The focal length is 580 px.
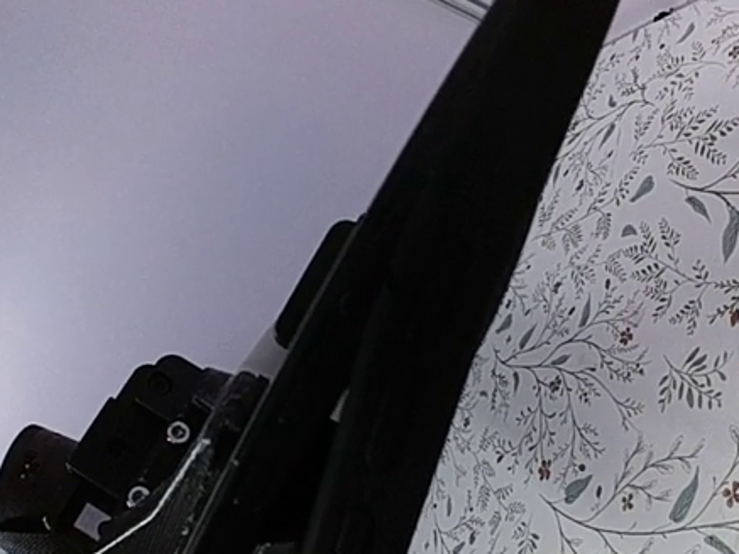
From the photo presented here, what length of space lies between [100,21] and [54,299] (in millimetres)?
349

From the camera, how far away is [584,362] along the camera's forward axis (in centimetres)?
43.9

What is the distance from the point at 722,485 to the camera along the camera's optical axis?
0.841 feet

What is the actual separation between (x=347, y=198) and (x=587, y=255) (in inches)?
12.15

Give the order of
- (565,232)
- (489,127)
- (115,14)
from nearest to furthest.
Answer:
1. (489,127)
2. (565,232)
3. (115,14)

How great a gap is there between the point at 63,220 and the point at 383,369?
2.265ft

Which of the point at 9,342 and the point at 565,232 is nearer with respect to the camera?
the point at 565,232

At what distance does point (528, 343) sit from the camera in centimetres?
54.2

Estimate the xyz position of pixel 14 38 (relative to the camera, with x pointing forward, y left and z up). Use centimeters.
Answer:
(60.5, 45.8, 30.9)

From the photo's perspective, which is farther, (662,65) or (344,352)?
(662,65)

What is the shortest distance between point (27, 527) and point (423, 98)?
639 mm

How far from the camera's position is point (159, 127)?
64.9cm

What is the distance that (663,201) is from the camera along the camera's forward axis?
409mm

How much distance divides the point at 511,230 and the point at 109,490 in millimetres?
148

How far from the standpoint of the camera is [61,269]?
0.638 meters

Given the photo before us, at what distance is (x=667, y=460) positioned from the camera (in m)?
0.307

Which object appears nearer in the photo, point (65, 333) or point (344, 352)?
point (344, 352)

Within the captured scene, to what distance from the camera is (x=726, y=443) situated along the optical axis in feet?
0.874

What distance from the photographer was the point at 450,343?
0.060 metres

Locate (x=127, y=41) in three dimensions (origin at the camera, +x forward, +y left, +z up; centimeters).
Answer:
(63.4, 30.1, 29.2)

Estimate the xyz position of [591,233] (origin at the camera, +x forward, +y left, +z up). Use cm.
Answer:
(50.7, -20.4, 4.1)

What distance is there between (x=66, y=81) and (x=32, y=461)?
0.578 meters

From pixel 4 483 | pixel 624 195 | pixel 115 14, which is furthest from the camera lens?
pixel 115 14
